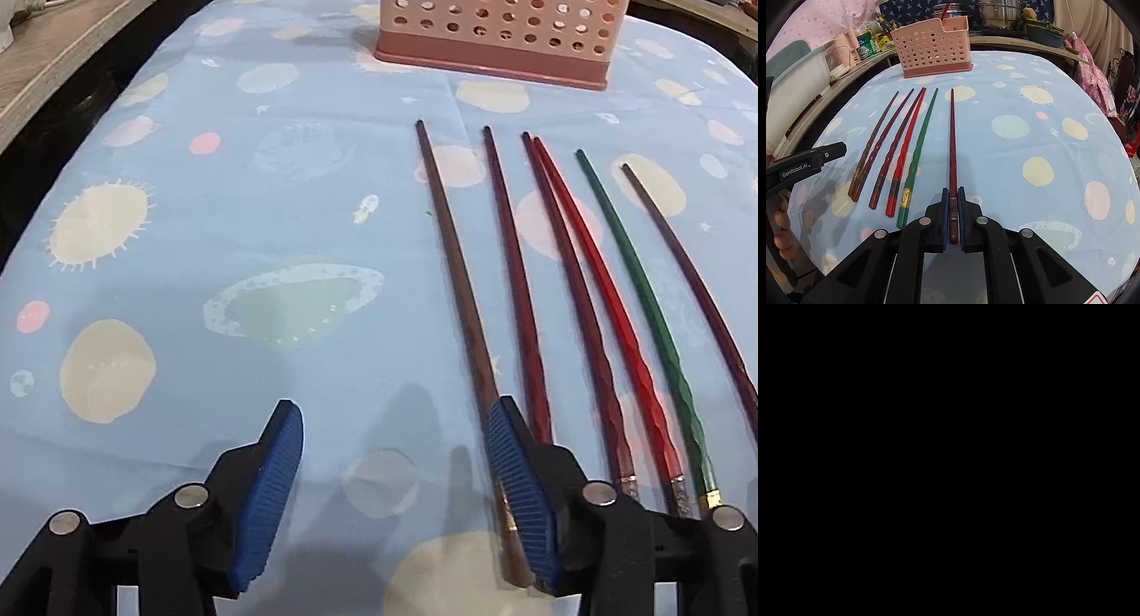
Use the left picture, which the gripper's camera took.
Ranking the point at (186, 475) and the blue planet-print tablecloth at (244, 223) by distance from the camera, which comes out farther?
blue planet-print tablecloth at (244, 223)

What's the difference between how far the point at (90, 240) is and how far the point at (108, 336) is from the camera, in cm? Digits only.
3.0

If I'm looking through this camera, how far away is the point at (542, 298), in cm? Digits only.
18.5

Work out how much farther the point at (185, 469) lies from the camera than the point at (202, 559) does. In cm, please. Digits only.
7.9

